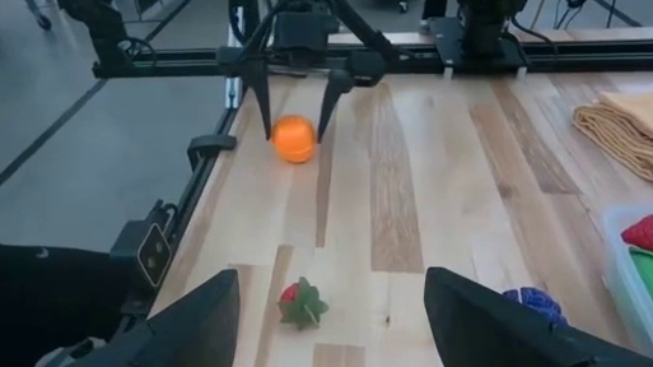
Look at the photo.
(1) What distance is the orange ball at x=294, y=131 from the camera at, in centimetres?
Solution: 47.1 cm.
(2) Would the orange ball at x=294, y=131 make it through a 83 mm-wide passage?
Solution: Yes.
